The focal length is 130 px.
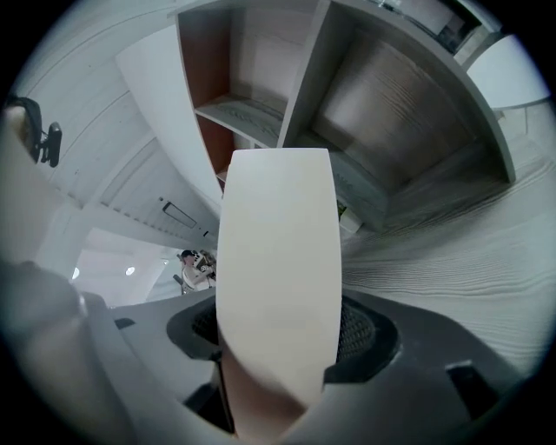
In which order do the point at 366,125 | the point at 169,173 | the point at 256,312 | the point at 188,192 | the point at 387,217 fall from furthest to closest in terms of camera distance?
the point at 188,192
the point at 169,173
the point at 387,217
the point at 366,125
the point at 256,312

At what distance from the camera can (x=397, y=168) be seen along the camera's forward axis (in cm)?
22.3

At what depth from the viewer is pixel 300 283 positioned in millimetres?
72

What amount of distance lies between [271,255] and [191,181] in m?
2.247

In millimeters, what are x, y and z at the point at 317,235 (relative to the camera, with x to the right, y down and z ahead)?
(23, 8, 78)

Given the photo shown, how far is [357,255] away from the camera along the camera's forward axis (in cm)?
26.7

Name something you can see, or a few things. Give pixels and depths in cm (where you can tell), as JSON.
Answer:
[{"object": "pale flat board", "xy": [278, 243], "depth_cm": 7.8}, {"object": "shelf", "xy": [391, 96]}]

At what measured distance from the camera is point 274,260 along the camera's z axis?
0.075 meters

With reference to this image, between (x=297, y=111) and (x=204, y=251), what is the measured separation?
499.8 cm

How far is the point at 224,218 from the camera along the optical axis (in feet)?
0.272

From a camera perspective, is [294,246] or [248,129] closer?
[294,246]

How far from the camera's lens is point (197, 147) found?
2.390 ft

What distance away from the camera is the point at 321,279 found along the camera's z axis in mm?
72

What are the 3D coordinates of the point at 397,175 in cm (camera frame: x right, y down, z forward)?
(27.3, -10.8, 23.3)

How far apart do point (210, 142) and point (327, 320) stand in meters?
0.521

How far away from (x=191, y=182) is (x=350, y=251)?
2.298m

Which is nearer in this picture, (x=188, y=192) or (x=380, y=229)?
(x=380, y=229)

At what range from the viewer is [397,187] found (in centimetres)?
25.1
